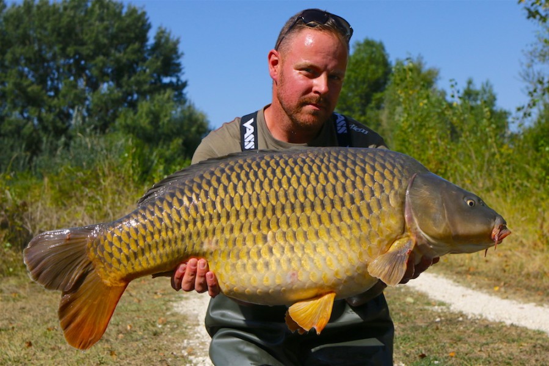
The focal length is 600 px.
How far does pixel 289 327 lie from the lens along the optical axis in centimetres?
217

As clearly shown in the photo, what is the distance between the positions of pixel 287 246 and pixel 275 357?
78 cm

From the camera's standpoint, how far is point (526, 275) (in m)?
6.46

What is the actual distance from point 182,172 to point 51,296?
13.2 ft

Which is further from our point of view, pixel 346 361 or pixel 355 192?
pixel 346 361

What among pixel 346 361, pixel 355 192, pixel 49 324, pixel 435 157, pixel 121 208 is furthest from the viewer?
pixel 435 157

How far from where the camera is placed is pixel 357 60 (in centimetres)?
3984

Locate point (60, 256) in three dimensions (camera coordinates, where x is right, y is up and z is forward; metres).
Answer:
(-0.76, -0.26, 2.13)

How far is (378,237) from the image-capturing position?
2.04 metres

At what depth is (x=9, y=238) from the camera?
6.59 meters

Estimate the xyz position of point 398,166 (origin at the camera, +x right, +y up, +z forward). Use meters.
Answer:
(0.45, 0.06, 2.17)

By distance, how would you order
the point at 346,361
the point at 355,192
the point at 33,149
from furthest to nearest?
the point at 33,149, the point at 346,361, the point at 355,192

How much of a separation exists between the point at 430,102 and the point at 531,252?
5.31m

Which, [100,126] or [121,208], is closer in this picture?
[121,208]

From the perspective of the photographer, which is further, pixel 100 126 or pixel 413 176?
pixel 100 126

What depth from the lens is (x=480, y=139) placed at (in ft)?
30.4

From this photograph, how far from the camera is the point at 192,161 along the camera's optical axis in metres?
2.85

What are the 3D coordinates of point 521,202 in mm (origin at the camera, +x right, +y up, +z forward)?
(3186, -248, 7715)

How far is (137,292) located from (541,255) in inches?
172

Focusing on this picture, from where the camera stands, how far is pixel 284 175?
2.11m

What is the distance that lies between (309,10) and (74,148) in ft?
44.1

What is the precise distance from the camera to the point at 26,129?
2556cm

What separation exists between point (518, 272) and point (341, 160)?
5140mm
